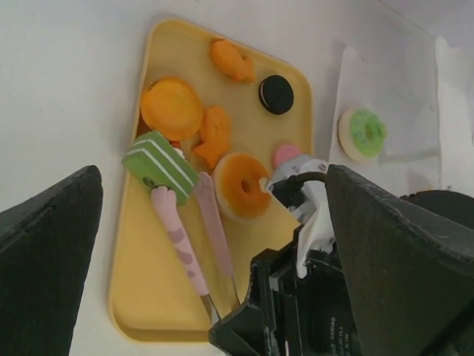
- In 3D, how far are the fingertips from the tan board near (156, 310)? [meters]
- About 0.263 meters
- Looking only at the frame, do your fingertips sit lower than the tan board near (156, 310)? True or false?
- False
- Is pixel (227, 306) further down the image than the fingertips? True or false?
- True
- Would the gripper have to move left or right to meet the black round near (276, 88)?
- Right
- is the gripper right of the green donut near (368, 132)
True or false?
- False
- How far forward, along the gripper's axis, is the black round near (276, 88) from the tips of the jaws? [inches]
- About 10.7 inches
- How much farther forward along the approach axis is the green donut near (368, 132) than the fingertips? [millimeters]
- About 258 millimeters
